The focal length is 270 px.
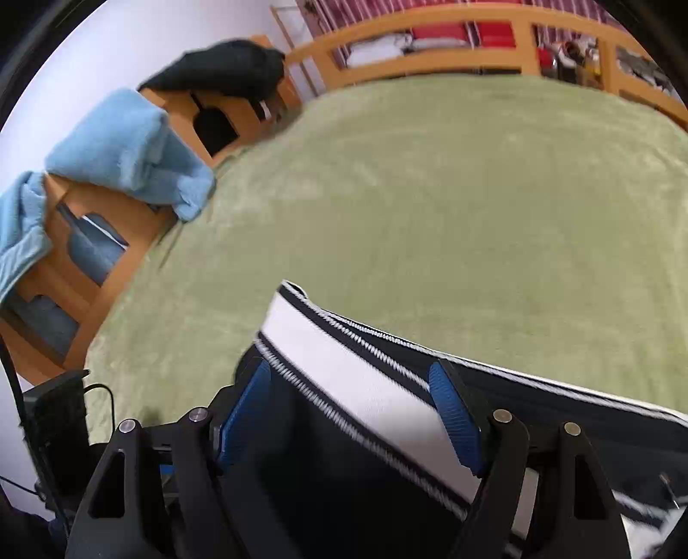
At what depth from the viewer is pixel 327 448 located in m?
0.13

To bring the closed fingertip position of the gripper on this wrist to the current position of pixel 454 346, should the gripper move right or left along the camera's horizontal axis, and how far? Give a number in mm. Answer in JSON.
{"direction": "right", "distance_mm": 70}

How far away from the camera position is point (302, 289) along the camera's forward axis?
253mm

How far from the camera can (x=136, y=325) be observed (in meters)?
0.36

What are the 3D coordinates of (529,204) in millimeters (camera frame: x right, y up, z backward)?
(182, 90, -213)

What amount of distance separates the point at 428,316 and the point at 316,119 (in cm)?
72.5

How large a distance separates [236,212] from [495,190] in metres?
0.42

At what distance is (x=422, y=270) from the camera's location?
21.6 cm

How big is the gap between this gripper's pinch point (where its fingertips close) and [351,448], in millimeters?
48

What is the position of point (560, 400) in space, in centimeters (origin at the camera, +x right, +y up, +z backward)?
(11.4, -5.8, -10.1)

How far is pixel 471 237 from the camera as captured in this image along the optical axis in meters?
0.22

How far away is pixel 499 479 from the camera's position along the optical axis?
0.151 ft

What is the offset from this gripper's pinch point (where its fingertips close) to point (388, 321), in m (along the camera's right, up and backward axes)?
(0.028, 0.015, -0.070)

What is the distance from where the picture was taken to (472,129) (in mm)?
339

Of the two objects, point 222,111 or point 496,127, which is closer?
point 496,127

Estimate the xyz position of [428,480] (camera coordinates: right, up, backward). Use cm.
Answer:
(3.9, -9.2, -10.3)

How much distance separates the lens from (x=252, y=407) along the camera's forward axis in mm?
87

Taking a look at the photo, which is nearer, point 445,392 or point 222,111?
point 445,392

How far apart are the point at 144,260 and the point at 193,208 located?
0.20 m

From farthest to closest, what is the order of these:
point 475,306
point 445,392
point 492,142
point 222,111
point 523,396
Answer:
point 222,111 > point 492,142 > point 475,306 > point 523,396 > point 445,392

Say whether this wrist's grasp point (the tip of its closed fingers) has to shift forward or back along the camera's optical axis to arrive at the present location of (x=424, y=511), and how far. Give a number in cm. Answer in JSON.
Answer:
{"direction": "back", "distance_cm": 3.3}

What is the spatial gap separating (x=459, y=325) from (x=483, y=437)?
0.12 metres

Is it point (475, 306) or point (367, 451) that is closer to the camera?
point (367, 451)

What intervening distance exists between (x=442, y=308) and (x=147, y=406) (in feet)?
1.13

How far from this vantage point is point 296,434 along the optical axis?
144 millimetres

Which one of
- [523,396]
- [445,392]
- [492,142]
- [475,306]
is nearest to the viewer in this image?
[445,392]

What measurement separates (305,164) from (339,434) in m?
0.46
